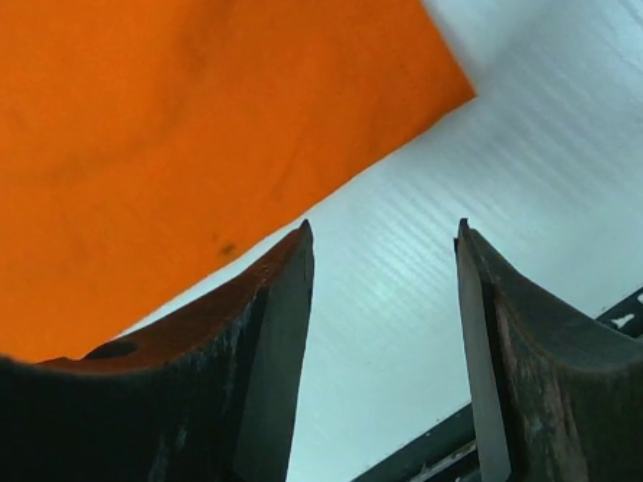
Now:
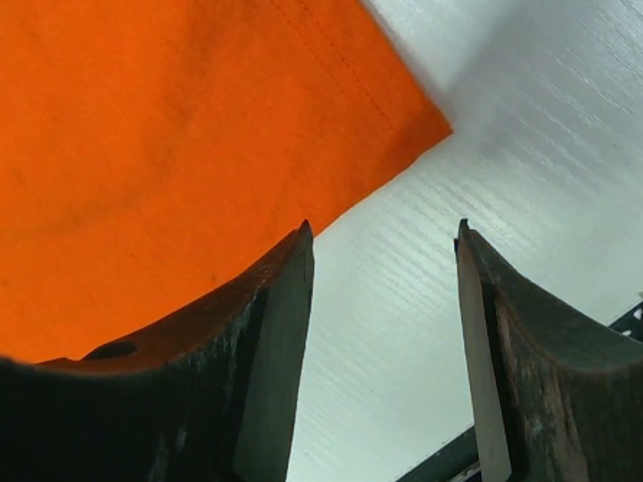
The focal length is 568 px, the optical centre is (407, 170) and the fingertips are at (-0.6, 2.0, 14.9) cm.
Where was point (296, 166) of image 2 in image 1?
[312, 123]
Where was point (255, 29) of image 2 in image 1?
out of view
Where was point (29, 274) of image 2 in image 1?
[21, 225]
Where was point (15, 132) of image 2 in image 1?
[19, 71]
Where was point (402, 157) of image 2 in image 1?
[424, 118]
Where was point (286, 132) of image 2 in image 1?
[304, 86]
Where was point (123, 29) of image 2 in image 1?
out of view
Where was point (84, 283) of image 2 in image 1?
[78, 237]
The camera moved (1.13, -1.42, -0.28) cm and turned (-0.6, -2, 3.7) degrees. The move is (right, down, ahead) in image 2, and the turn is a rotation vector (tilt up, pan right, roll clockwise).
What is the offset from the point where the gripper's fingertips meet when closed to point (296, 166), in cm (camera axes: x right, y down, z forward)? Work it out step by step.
Match in image 1: (312, 123)
Lens distortion: small
Without the rotation = (312, 123) rotated by (0.6, 2, -3.7) degrees = (329, 123)
Shift in y = 123 - 166 = -43 px
Pixels from centre = 123 - 170 = -47 px
Depth = (focal length * move down - pixels from centre * move ahead) / shift = (568 * (-1.42) - (-47) * (-0.28)) / (-43) = (-806.56 - 13.16) / (-43) = -819.72 / (-43) = 19.1 cm
Right of the camera = (x - centre x) * depth / focal length = (296 - 407) * 19.1 / 568 = -3.7 cm
Down from the camera = (y - centre y) * depth / focal length = (166 - 170) * 19.1 / 568 = -0.1 cm
From the fingertips = (right, down, depth) - fingertips = (-3.7, -0.1, 19.1) - (-0.6, 2.0, 14.9) = (-3.1, -2.1, 4.2) cm
Is that point where the fingertips would close? no
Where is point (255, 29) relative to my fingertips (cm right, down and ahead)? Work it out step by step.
Match in image 1: out of view, so can't triangulate
Estimated depth: about 17.2 cm
Right of the camera = (x - centre x) * depth / focal length = (255 - 407) * 17.2 / 568 = -4.6 cm
Down from the camera = (y - centre y) * depth / focal length = (29 - 170) * 17.2 / 568 = -4.3 cm
From the fingertips = (right, down, depth) - fingertips = (-4.6, -4.3, 17.2) - (-0.6, 2.0, 14.9) = (-4.0, -6.3, 2.3) cm
Is that point where the fingertips would close? no
